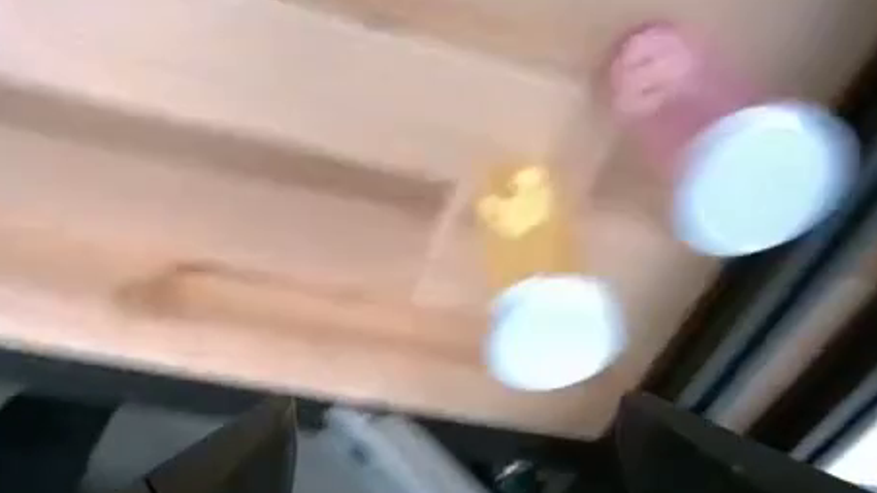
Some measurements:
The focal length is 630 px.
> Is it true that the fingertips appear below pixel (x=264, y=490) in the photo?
No.
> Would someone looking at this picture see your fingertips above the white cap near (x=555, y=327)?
No.
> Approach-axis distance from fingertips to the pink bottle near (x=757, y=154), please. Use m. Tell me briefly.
That'd be 0.009 metres.
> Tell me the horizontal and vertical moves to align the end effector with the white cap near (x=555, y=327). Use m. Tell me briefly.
Shift 0.019 metres right and 0.009 metres up.
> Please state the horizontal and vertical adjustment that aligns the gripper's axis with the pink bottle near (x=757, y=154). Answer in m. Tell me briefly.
It's 0.047 metres right and 0.044 metres up.
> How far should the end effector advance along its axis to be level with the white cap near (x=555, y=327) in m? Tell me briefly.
Estimated 0.020 metres.
